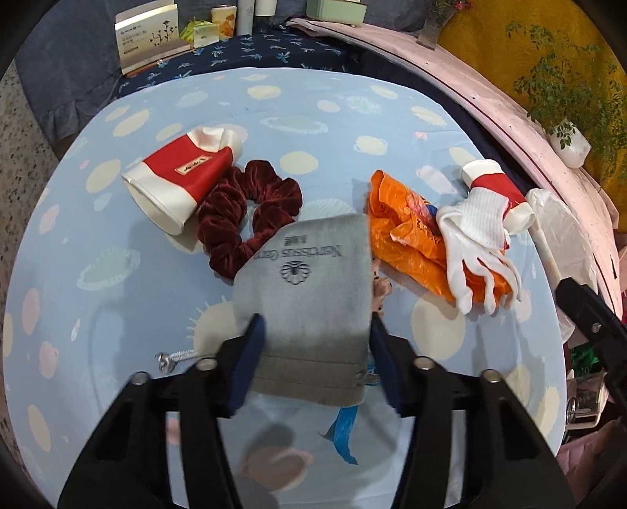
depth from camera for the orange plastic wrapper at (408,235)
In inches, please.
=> It's about 5.8 inches away.
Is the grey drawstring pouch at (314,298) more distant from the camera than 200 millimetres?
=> No.
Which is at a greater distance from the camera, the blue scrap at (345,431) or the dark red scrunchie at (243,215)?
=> That would be the dark red scrunchie.
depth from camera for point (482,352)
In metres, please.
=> Roughly 0.147 metres from the viewpoint.
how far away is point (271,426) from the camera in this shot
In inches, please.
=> 4.4 inches.
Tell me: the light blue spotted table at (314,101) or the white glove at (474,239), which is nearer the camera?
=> The white glove.
